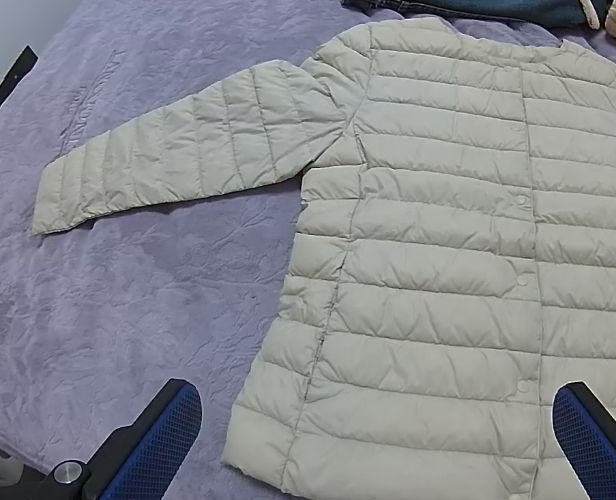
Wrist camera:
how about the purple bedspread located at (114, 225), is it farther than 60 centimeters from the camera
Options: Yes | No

No

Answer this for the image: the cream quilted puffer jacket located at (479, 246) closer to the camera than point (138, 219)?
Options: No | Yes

Yes

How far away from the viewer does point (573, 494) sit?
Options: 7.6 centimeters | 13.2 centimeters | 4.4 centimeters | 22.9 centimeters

22.9 centimeters

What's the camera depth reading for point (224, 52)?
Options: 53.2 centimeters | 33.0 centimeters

53.2 centimeters

